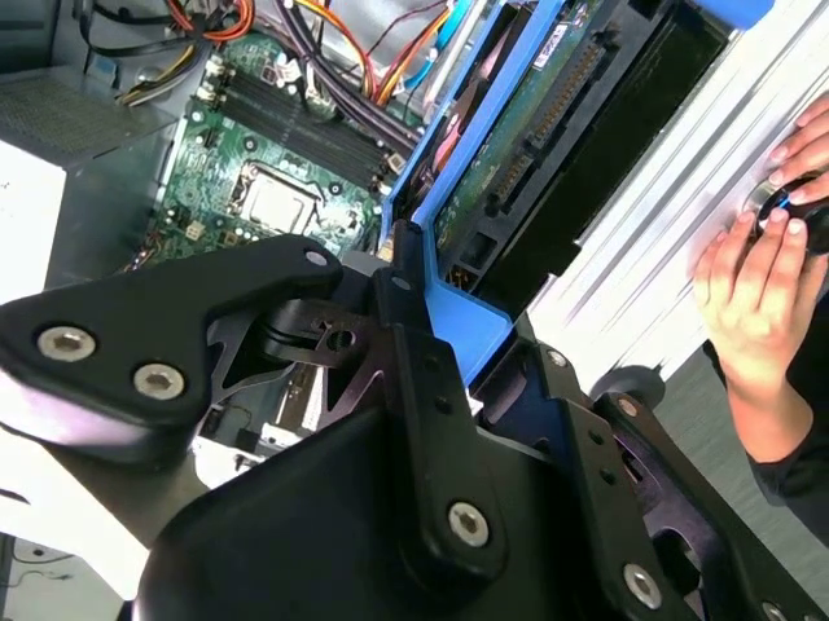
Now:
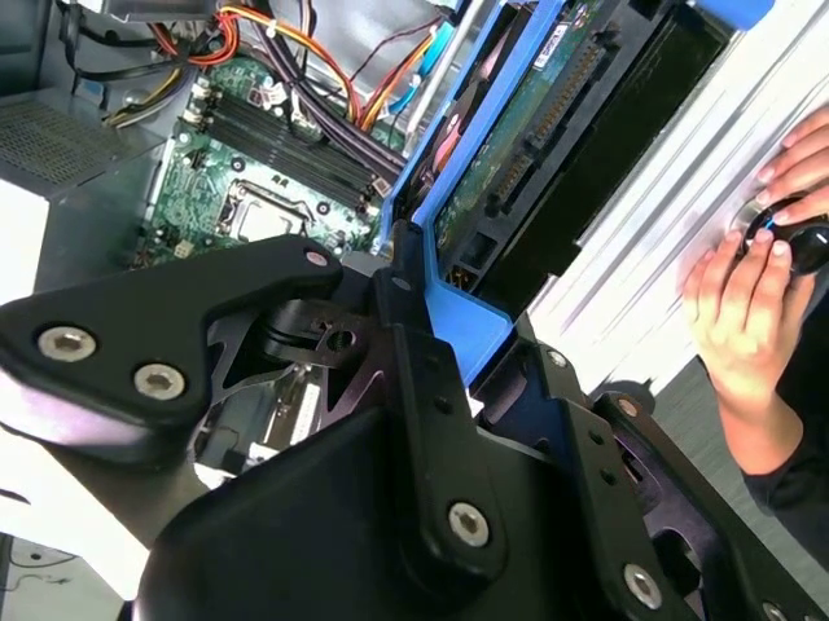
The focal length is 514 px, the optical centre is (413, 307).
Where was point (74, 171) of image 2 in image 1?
[89, 144]
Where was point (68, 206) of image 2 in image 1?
[83, 179]
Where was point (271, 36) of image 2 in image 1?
[288, 7]
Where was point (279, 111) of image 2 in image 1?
[292, 89]
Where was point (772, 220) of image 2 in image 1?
[787, 200]
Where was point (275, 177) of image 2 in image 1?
[287, 157]
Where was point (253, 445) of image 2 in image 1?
[265, 426]
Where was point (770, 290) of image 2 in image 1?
[786, 269]
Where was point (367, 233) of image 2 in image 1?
[379, 214]
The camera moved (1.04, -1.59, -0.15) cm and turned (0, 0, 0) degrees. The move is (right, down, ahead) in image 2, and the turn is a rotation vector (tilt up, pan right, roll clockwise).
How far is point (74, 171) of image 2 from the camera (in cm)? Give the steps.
Same point in image 1: (89, 144)
Lens distortion: small
With the camera's turn undone = (89, 144) rotated by (0, 0, 0) degrees = (89, 144)
Shift in y = 144 - 171 = -27 px
Pixels from centre = 144 - 307 = -163 px
Depth = (focal length * move down - pixels from centre * move ahead) / shift = (514 * (-1.59) - (-163) * (-0.15)) / (-27) = (-817.26 - 24.45) / (-27) = -841.71 / (-27) = 31.2 cm
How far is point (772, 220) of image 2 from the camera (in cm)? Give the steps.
Same point in image 1: (787, 200)
Lens distortion: small
With the camera's turn undone = (787, 200) rotated by (0, 0, 0) degrees = (787, 200)
Shift in y = 200 - 220 = -20 px
Pixels from centre = 200 - 307 = -107 px
Depth = (focal length * move down - pixels from centre * move ahead) / shift = (514 * (-1.59) - (-107) * (-0.15)) / (-20) = (-817.26 - 16.05) / (-20) = -833.31 / (-20) = 41.7 cm
